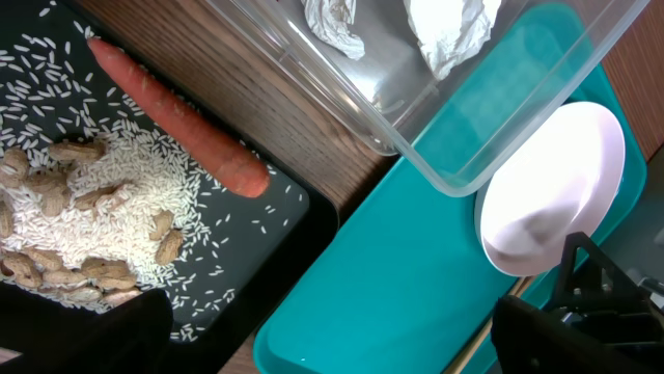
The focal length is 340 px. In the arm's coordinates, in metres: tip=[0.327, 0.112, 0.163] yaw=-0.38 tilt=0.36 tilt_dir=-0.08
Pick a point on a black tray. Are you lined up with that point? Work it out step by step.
Black tray: at (45, 321)
Where the gripper would land: (258, 168)
Error right in the image ≈ -0.148 m
Error up in the image ≈ -0.101 m
Image right, in the arm's axes = (cos(yaw), sin(yaw)) = (cos(-0.38), sin(-0.38)) = (0.929, -0.371)
Image up, in the arm's axes = (-sin(yaw), cos(yaw)) = (0.371, 0.929)
Move = error right × image right + error up × image up = -0.148 × (0.929, -0.371) + (-0.101) × (0.371, 0.929) = (-0.175, -0.039) m
New position = tip + move = (0.327, 0.112) + (-0.175, -0.039) = (0.152, 0.073) m
Length of the move = √((-0.175)² + (-0.039)²) = 0.179 m
Lined up (within 0.02 m)? 0.179 ≥ 0.02, so no
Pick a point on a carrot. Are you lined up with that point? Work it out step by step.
Carrot: at (224, 159)
Where the gripper would land: (258, 168)
Error right in the image ≈ -0.020 m
Error up in the image ≈ 0.008 m
Image right, in the arm's axes = (cos(yaw), sin(yaw)) = (cos(-0.38), sin(-0.38)) = (0.929, -0.371)
Image up, in the arm's axes = (-sin(yaw), cos(yaw)) = (0.371, 0.929)
Move = error right × image right + error up × image up = -0.020 × (0.929, -0.371) + 0.008 × (0.371, 0.929) = (-0.016, 0.015) m
New position = tip + move = (0.327, 0.112) + (-0.016, 0.015) = (0.311, 0.127) m
Length of the move = √((-0.016)² + 0.015²) = 0.022 m
Lined up (within 0.02 m)? 0.022 ≥ 0.02, so no
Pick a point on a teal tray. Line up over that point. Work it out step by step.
Teal tray: at (384, 311)
Where the gripper would land: (258, 168)
Error right in the image ≈ 0.118 m
Error up in the image ≈ -0.169 m
Image right, in the arm's axes = (cos(yaw), sin(yaw)) = (cos(-0.38), sin(-0.38)) = (0.929, -0.371)
Image up, in the arm's axes = (-sin(yaw), cos(yaw)) = (0.371, 0.929)
Move = error right × image right + error up × image up = 0.118 × (0.929, -0.371) + (-0.169) × (0.371, 0.929) = (0.047, -0.201) m
New position = tip + move = (0.327, 0.112) + (0.047, -0.201) = (0.374, -0.089) m
Length of the move = √(0.047² + (-0.201)²) = 0.206 m
Already lined up (within 0.02 m)? 0.206 ≥ 0.02, so no
